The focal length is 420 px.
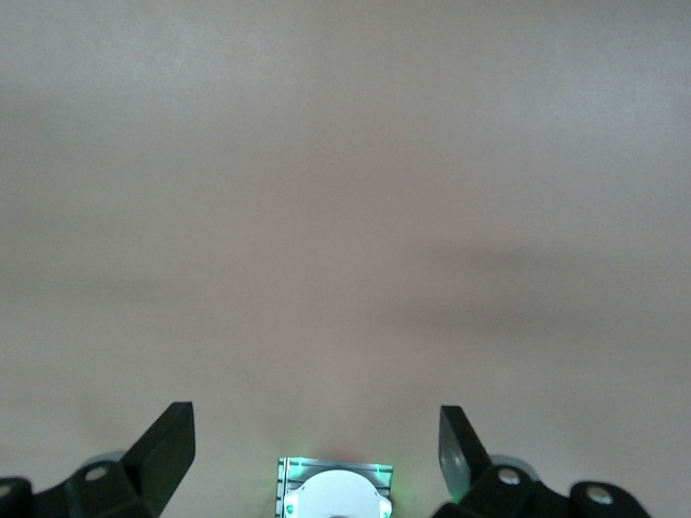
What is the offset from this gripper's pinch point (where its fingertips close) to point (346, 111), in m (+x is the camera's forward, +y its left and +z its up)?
(0.376, -0.008, 0.252)

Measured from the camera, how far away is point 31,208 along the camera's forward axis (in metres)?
0.57

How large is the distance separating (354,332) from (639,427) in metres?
0.51

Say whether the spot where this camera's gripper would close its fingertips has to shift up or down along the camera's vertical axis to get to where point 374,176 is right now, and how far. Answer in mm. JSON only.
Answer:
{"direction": "up", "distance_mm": 173}

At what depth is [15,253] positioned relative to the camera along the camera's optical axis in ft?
1.95

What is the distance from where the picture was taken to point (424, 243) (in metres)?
0.59

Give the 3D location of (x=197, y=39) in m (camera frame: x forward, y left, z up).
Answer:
(0.513, 0.187, 0.274)

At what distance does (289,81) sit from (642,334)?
638 millimetres

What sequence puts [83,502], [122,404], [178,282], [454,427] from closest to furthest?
[83,502], [454,427], [178,282], [122,404]

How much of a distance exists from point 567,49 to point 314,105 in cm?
32.5

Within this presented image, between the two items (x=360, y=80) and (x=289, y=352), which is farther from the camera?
(x=289, y=352)

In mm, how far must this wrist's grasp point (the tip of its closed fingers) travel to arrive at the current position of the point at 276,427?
574

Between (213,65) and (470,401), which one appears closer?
(213,65)

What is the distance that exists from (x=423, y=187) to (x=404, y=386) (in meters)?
0.32

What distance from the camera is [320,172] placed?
0.56 m

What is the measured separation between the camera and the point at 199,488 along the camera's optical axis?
72.4 cm

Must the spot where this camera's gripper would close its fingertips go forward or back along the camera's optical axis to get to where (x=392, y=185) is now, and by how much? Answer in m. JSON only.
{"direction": "forward", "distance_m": 0.404}

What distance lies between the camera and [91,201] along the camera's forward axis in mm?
573

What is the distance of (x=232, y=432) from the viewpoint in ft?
2.26

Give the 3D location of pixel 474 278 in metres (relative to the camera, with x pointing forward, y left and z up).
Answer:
(0.609, -0.184, -0.027)

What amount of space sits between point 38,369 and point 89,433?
13.4 cm

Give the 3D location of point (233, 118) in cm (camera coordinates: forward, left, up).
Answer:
(54.1, 14.9, 18.5)

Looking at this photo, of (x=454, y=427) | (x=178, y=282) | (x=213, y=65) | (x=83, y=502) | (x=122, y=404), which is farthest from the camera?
(x=122, y=404)

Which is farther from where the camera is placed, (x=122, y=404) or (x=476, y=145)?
(x=122, y=404)

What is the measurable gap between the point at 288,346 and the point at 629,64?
599 millimetres

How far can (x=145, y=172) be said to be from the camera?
1.841 ft

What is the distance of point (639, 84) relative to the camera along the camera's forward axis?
531 mm
